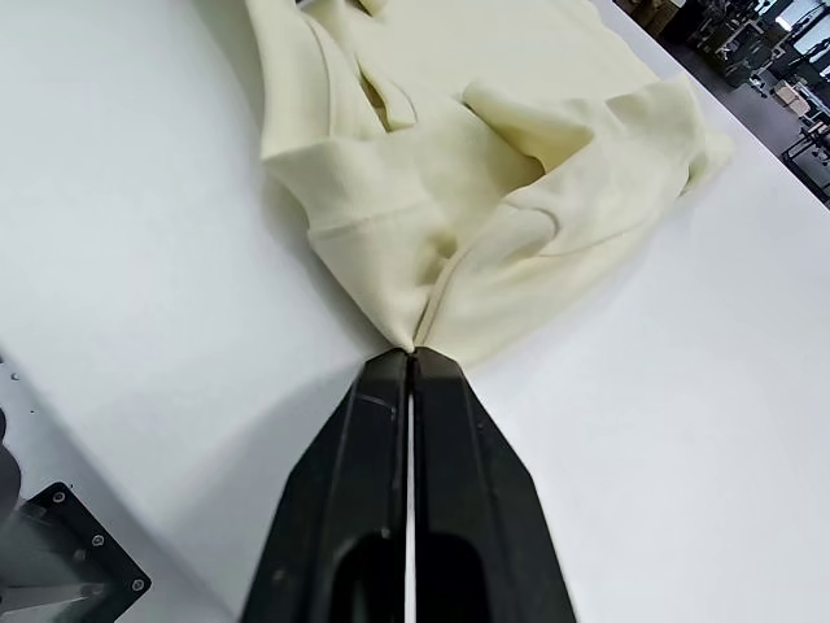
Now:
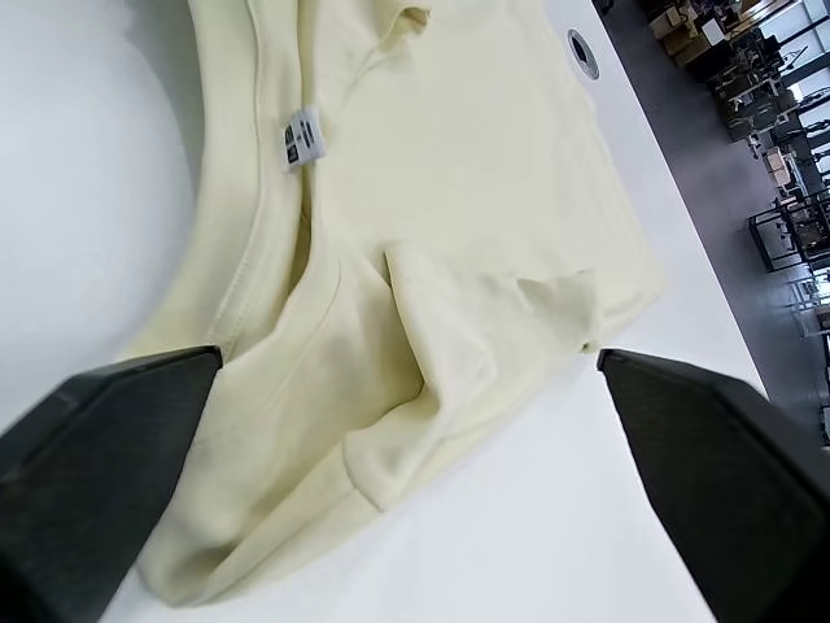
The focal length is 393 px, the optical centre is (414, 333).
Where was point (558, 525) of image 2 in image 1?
[734, 368]
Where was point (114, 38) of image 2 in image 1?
out of view
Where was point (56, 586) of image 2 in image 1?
on the gripper
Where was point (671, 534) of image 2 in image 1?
on the gripper
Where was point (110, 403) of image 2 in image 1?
on the gripper
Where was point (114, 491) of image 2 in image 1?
on the gripper
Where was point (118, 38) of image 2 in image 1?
out of view
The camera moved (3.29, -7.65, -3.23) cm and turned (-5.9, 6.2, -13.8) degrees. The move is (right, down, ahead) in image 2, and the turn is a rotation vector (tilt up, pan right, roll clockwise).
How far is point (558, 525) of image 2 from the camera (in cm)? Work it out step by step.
Same point in image 1: (734, 368)
Lens distortion: small
Corrected for the turn = (734, 368) rotated by (5.9, -6.2, 13.8) degrees = (655, 391)
Disparity in y = 391 - 525 = -134 px
Pixels from centre = 391 - 333 = 58 px
Depth = (focal length * move down - pixels from centre * move ahead) / disparity = (393 * (-7.65) - 58 * (-3.23)) / (-134) = (-3006.45 - (-187.34)) / (-134) = -2819.11 / (-134) = 21.0 cm
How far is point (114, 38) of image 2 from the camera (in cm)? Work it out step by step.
Same point in image 1: out of view, so can't triangulate
Estimated depth ~ 14.1 cm
